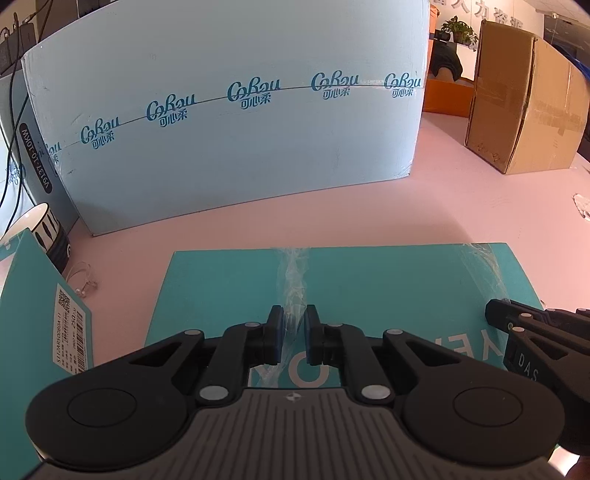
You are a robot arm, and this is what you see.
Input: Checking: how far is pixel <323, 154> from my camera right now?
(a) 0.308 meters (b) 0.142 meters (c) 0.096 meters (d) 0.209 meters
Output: (a)
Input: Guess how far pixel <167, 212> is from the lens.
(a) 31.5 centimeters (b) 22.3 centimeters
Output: (a)
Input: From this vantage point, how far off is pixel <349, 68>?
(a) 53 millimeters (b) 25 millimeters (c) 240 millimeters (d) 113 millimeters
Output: (c)
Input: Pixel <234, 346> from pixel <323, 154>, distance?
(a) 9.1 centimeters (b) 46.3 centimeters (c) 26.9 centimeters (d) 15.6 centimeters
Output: (c)
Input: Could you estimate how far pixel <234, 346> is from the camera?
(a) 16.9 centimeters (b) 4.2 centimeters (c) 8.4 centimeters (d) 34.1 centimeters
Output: (c)
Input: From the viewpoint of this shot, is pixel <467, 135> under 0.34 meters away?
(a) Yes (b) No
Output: (b)
